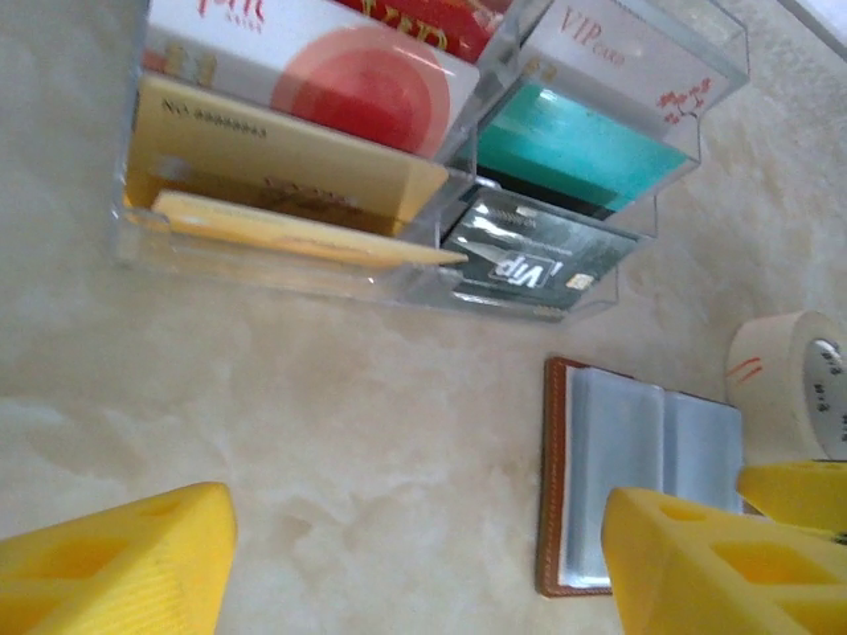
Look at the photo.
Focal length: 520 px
- What's the left-right, up-down, front-back correction to get the jaws on the white card at column 318, row 73? I need it in m.
- Travel 0.027 m left, 0.071 m up and 0.084 m forward.
- In gripper-forward terms, how far away is the teal card at column 576, row 138 from the tips? I need it in m.
- Around 0.119 m to go.
- Which side would I find the black card at column 530, row 257 on relative to my fingers, left or right?
- For the black card at column 530, row 257, it's right.
- In this image, is the gold card at column 277, row 167 less than 0.05 m from the tips of the fingers?
- No.
- wrist cam: the black card at column 530, row 257 above or below the jaws' center line, how far
I need it in m.
- 0.005 m up in the wrist view.
- Give me the in-plane correction for aiming the gripper at the teal card at column 576, row 138. I need it in m.
- That's 0.054 m right and 0.050 m up.
